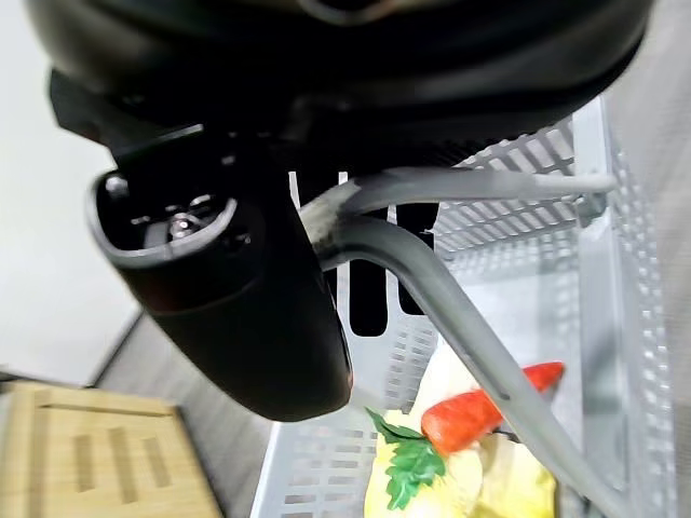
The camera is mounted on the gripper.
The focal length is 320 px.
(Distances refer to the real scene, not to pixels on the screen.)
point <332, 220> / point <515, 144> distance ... 221 millimeters.
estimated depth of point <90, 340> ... 1601 millimeters.
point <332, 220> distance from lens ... 77 millimeters.
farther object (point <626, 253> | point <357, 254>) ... Point <626, 253>.
